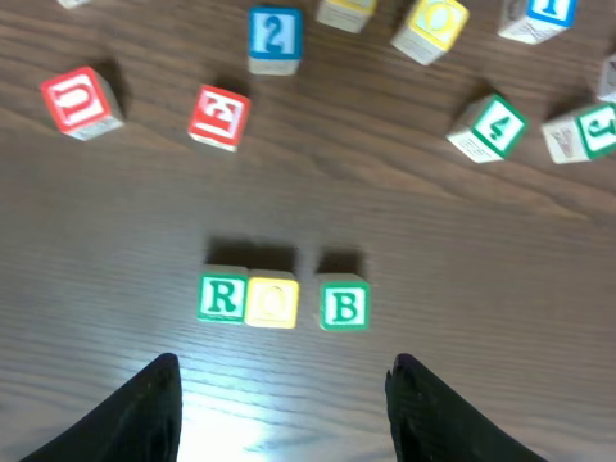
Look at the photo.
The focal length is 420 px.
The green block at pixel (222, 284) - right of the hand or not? nope
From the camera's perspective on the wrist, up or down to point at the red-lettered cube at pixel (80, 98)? up
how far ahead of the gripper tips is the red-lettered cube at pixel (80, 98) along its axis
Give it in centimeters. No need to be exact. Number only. 17
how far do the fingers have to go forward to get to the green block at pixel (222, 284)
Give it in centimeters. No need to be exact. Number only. 14
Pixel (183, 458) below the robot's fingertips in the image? yep
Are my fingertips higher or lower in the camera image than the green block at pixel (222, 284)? lower
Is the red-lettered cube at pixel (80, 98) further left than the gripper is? yep
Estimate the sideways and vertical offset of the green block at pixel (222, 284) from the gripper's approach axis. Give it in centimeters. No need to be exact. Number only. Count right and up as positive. (-4, -7)
